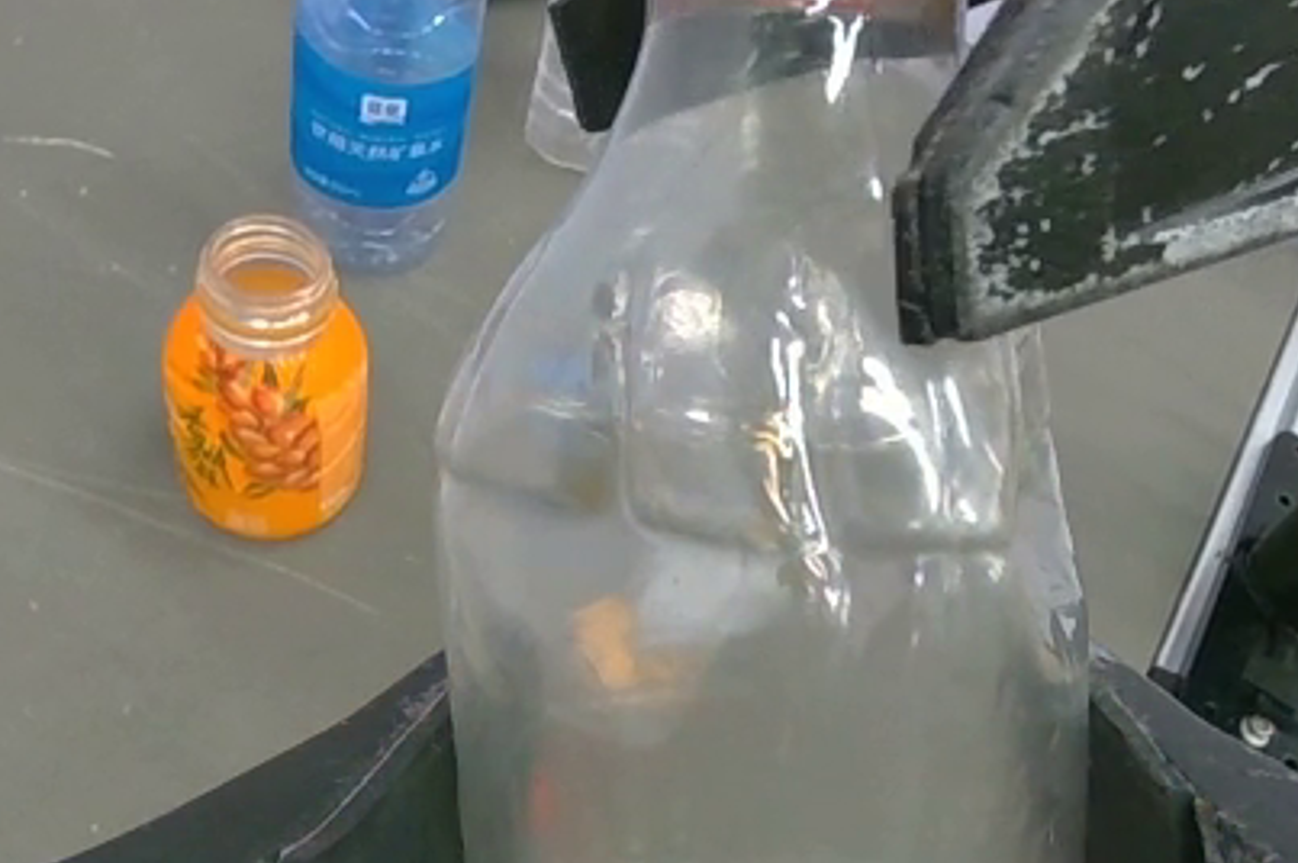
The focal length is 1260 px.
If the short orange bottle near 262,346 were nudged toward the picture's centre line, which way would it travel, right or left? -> right
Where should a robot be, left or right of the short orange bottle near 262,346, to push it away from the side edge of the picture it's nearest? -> left
